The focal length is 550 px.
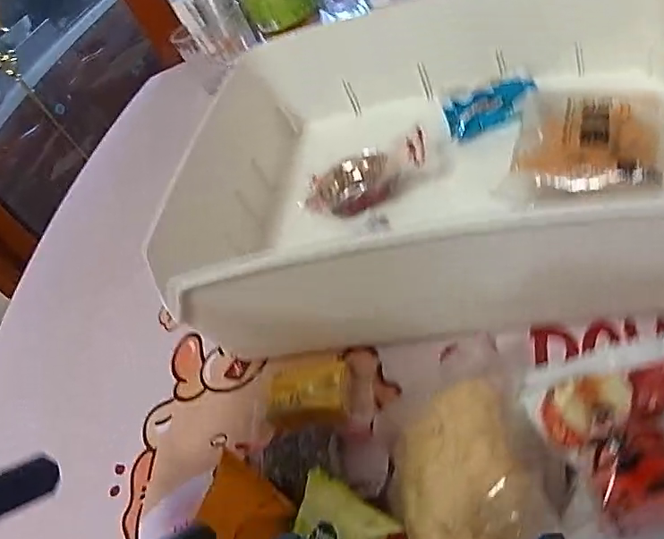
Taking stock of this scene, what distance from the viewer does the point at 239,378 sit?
0.316 metres

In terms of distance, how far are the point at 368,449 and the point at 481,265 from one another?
0.343 feet

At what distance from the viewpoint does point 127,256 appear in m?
0.460

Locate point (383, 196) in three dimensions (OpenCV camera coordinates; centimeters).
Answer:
(3.2, -4.8, 35.0)

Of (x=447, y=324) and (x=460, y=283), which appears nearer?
(x=460, y=283)

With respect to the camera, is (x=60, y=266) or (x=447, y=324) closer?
(x=447, y=324)

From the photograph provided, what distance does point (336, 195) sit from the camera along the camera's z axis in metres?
0.350

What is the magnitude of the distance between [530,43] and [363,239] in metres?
0.252

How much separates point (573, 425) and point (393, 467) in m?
0.097

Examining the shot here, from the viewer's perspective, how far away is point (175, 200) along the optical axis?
1.011ft

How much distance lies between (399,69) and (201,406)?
0.281m

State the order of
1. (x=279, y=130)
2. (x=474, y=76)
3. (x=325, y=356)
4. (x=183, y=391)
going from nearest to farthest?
(x=325, y=356), (x=183, y=391), (x=474, y=76), (x=279, y=130)

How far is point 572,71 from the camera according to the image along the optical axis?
0.372m

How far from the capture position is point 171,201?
305 millimetres

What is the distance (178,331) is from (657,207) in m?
0.301

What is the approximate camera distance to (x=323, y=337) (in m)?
0.284

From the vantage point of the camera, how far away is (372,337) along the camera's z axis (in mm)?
280

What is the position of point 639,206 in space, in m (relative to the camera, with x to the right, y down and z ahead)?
(0.108, -0.028, 0.176)

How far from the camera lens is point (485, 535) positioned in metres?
0.170

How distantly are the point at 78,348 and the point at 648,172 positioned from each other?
0.417 m

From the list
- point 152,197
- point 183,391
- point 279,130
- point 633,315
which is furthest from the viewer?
point 152,197

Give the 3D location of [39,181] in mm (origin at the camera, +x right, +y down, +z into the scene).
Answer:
(-742, -263, 1248)

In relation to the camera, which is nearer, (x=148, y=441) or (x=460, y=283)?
(x=460, y=283)
